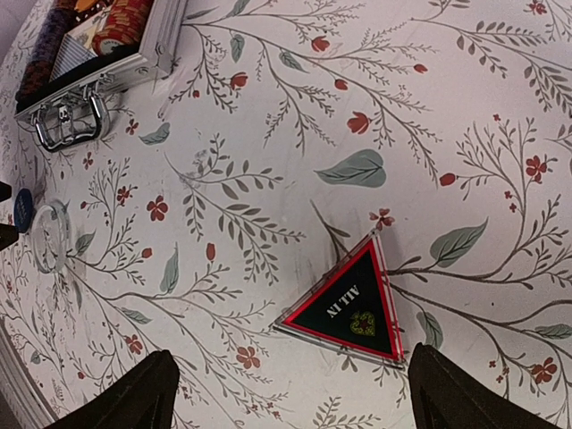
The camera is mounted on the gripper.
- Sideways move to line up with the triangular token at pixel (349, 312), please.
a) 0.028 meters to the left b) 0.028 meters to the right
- b) 0.028 meters to the right
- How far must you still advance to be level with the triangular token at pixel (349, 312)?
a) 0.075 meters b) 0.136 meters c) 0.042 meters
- c) 0.042 meters
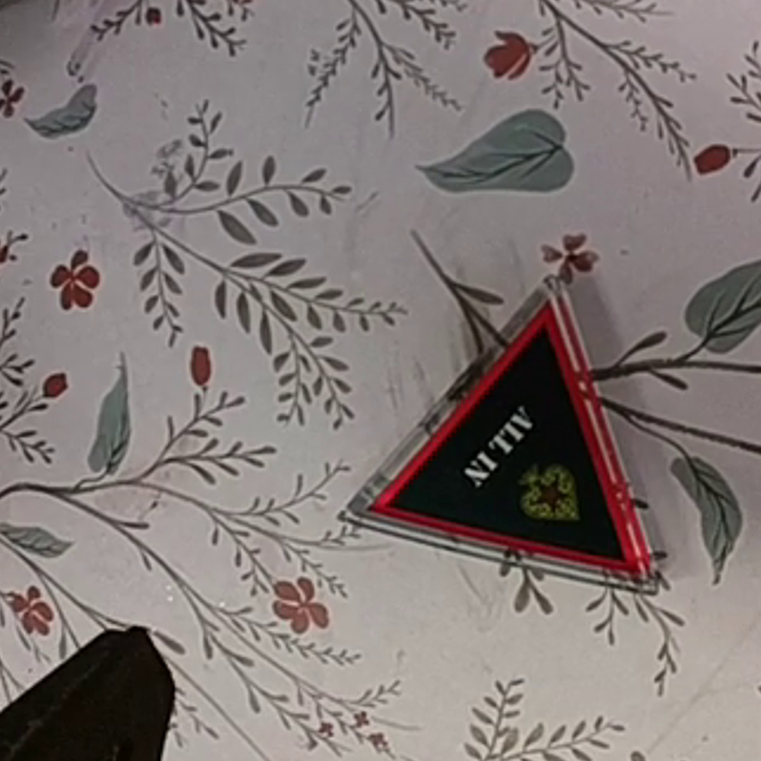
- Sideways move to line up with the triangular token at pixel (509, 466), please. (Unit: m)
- 0.005 meters to the right
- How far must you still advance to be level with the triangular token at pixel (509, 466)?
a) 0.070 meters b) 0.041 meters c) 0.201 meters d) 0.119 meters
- a) 0.070 meters
